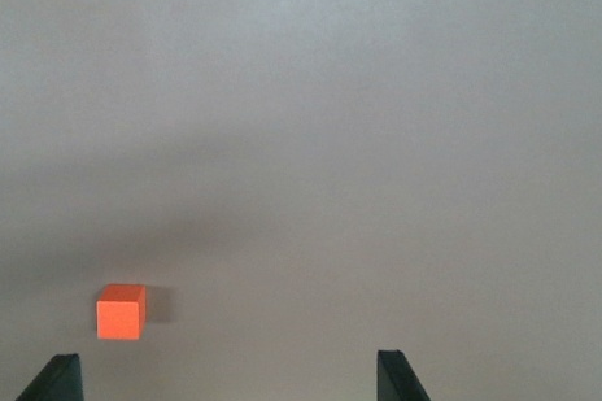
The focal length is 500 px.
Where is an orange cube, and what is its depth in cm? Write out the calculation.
Position in the image: (122, 304)
Edge pixels: (121, 284), (121, 339)
Size in pixels = 339 - 284 = 55 px
Real size ≈ 6.6 cm
Distance = focal length × real size / size in pixels = 500 × 6.6 / 55 = 60.0 cm
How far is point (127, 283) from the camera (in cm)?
64.3
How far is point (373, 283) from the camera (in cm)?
65.5
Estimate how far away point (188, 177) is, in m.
0.614
